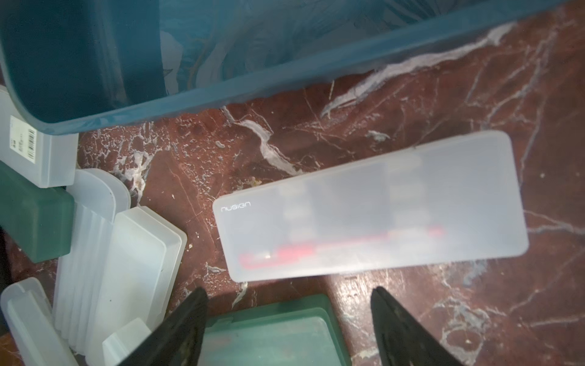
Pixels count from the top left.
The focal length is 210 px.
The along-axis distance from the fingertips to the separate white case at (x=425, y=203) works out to 5.1 cm.
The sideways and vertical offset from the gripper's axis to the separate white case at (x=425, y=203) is 8.8 cm right and 1.6 cm up.
